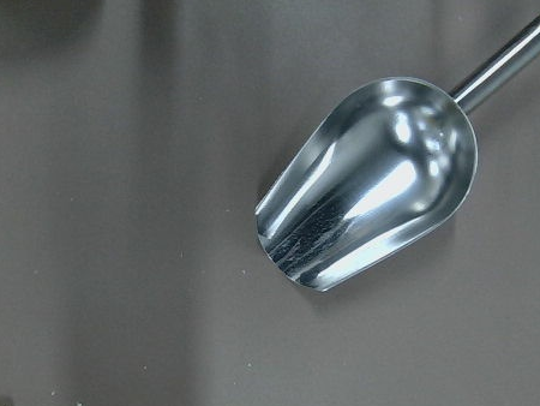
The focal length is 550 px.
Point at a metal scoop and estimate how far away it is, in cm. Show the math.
Position in the image: (367, 198)
Edges: (379, 79), (474, 174)
Span in the image = sqrt((474 - 379)**2 + (174 - 79)**2) = 134 px
Physical span ~ 8.2 cm
Depth = focal length * physical span / span in the image = 550 * 8.2 / 134 = 33.7 cm
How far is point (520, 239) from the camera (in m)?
0.378
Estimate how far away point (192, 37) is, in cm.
37.6
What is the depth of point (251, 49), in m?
0.376
